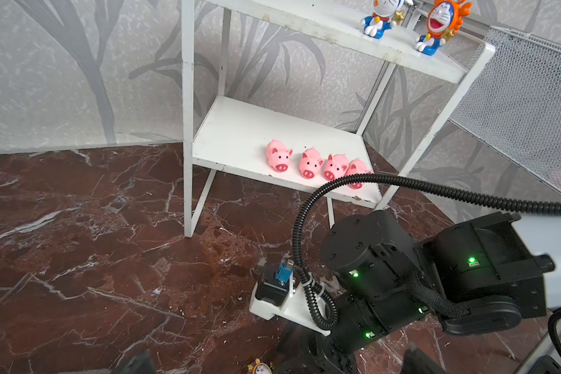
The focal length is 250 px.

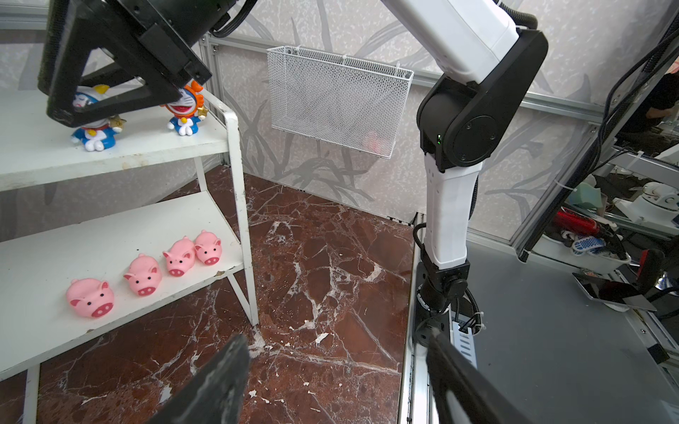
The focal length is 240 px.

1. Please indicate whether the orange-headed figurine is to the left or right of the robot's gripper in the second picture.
Left.
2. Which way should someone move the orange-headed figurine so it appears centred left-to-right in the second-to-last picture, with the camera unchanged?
Left.
